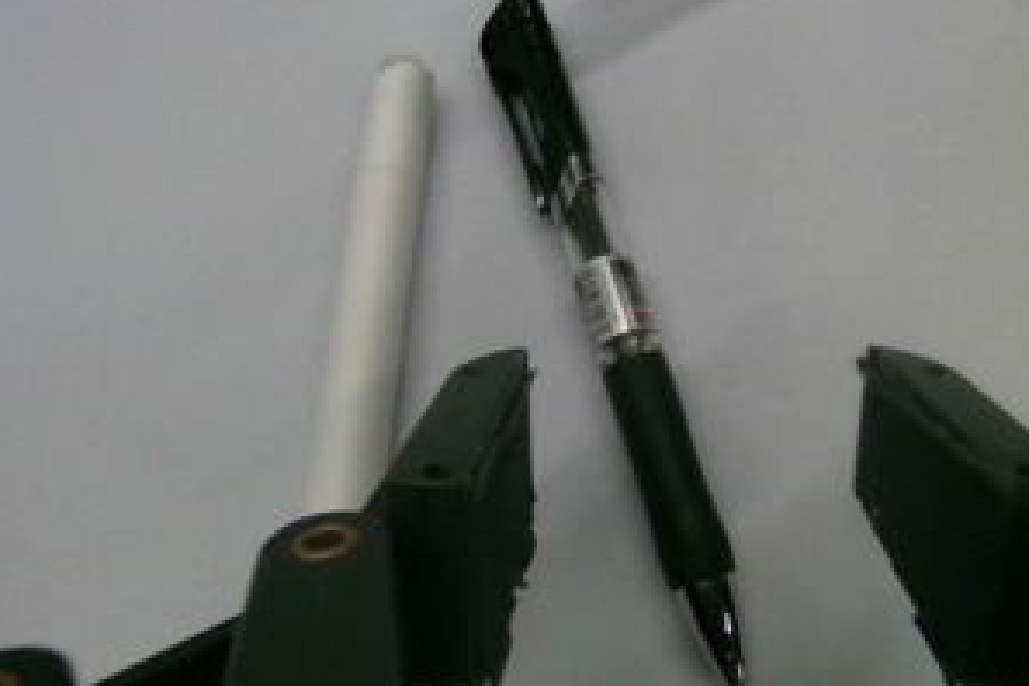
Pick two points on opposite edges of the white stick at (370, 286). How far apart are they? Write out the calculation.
Real size ≈ 1.2 cm
Edge pixels: (340, 282), (409, 292)
Size in the image = √((409 - 340)² + (292 - 282)²) = 70 px
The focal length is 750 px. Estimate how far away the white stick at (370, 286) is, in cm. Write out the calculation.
Depth = focal length · real size / size in the image = 750 · 1.2 / 70 = 12.9 cm
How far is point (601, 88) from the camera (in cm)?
16.0
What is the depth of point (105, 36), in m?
0.172
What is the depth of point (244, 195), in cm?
15.4
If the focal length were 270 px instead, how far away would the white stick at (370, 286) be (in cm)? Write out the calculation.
Depth = focal length · real size / size in the image = 270 · 1.2 / 70 = 4.6 cm
